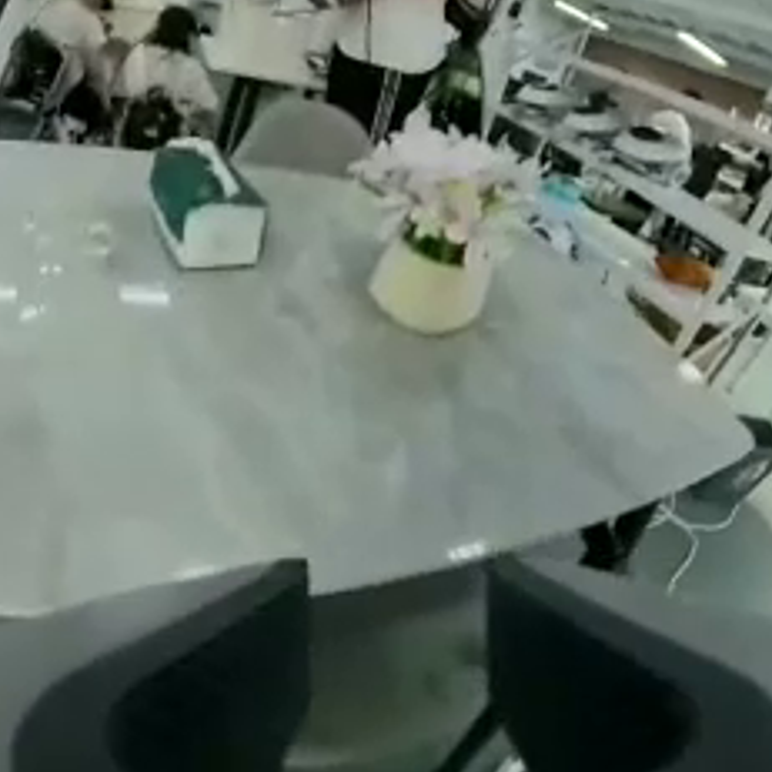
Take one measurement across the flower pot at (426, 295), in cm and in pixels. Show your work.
Actual size ≈ 11.6 cm
Edge pixels: (372, 283), (486, 289)
Size in the image = √((486 - 372)² + (289 - 283)²) = 114 px
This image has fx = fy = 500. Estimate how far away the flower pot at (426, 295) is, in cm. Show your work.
Depth = focal length · actual size / size in the image = 500 · 11.6 / 114 = 50.9 cm
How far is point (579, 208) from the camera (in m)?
2.948
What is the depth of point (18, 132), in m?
2.055
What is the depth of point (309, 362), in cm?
41.6
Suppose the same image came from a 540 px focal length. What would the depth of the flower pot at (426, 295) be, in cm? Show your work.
Depth = focal length · actual size / size in the image = 540 · 11.6 / 114 = 54.9 cm
